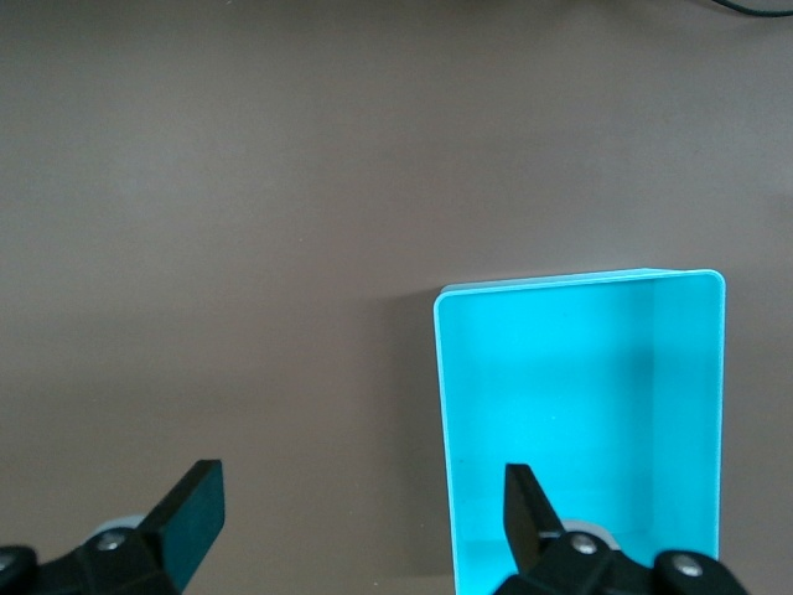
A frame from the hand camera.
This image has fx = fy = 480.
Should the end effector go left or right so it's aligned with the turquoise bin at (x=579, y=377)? Right
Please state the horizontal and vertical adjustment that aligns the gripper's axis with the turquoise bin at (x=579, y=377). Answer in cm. Right by 20.5cm; down by 6.3cm
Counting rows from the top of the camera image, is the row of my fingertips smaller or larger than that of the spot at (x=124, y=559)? Smaller
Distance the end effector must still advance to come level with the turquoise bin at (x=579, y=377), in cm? 33.7cm
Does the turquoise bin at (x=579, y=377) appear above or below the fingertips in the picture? Above
